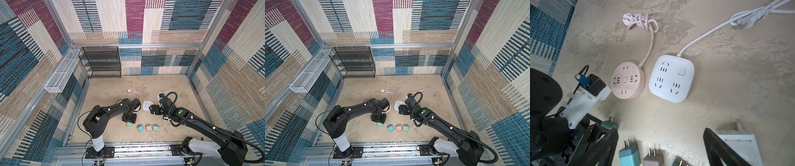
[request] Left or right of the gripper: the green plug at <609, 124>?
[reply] left
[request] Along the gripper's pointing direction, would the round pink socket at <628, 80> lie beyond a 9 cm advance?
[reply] yes
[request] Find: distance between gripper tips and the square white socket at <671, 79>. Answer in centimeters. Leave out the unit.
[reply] 13.5
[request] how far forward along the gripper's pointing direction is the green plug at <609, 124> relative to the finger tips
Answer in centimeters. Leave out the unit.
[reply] 12.4
